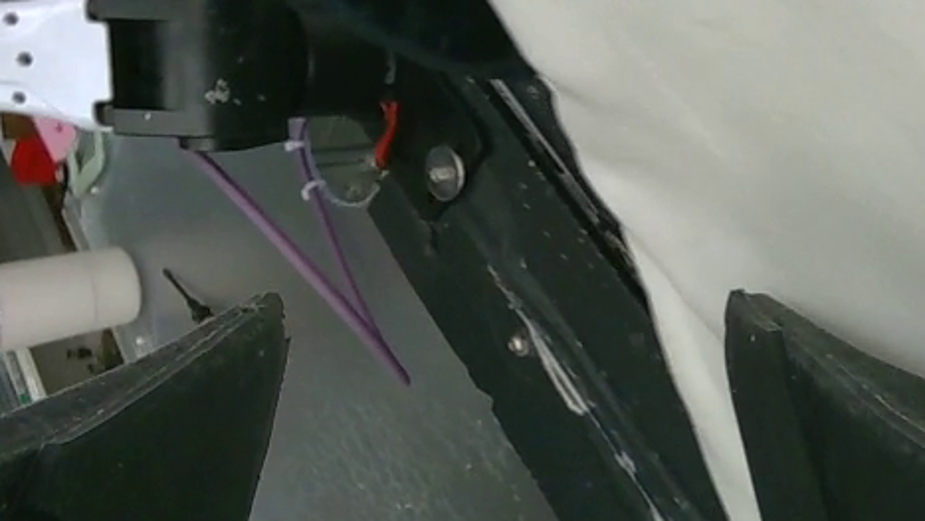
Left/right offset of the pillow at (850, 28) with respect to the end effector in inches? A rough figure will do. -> Right 2 inches
